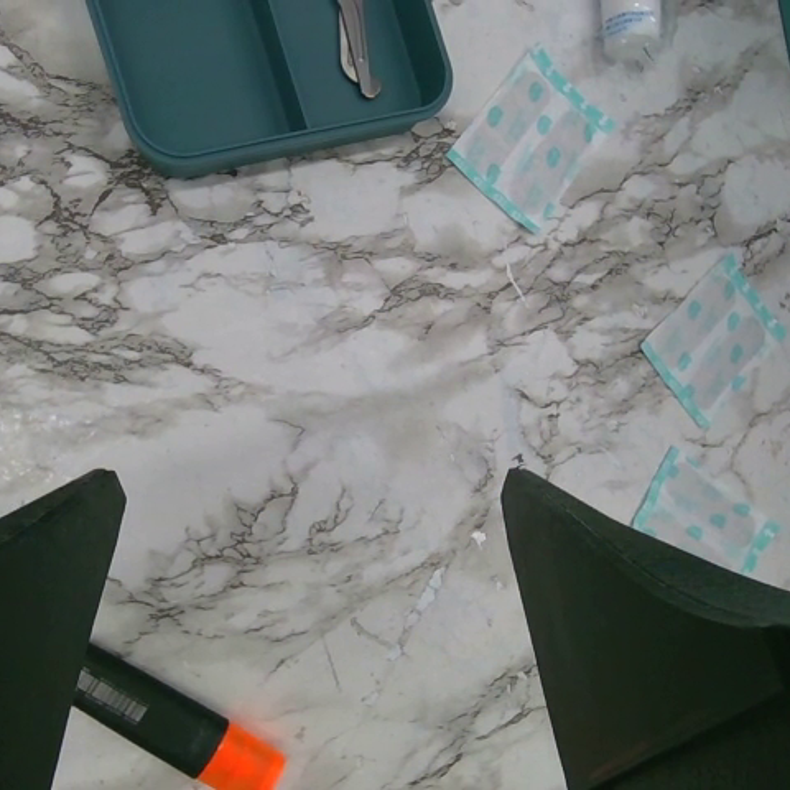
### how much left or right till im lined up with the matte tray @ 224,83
4.9 centimeters to the left, more or less.

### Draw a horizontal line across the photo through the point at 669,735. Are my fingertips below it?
No.

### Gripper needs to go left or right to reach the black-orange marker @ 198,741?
The black-orange marker @ 198,741? left.

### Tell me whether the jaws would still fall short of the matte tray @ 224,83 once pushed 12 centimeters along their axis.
yes

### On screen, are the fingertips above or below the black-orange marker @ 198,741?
In the image, the fingertips are above the black-orange marker @ 198,741.

